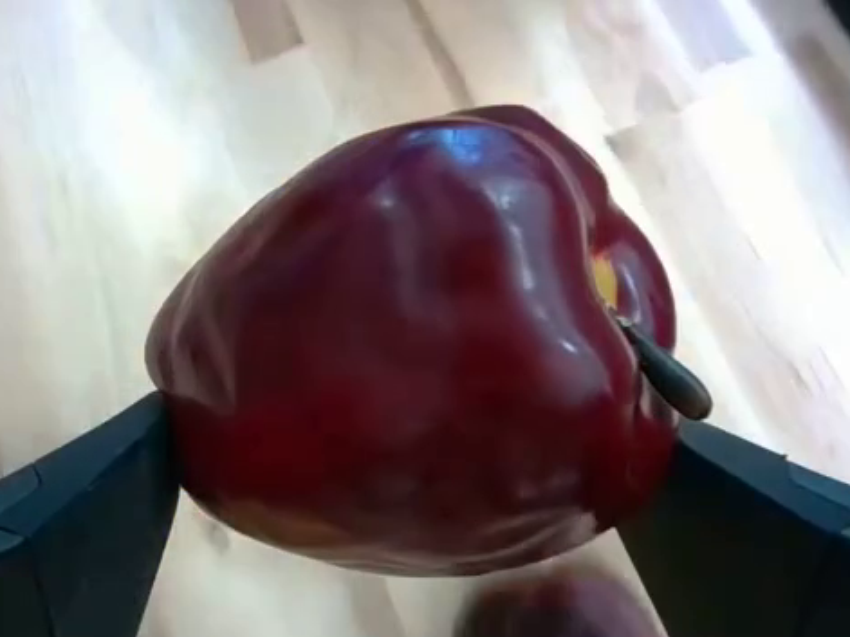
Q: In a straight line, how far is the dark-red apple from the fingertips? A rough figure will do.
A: Roughly 42 mm
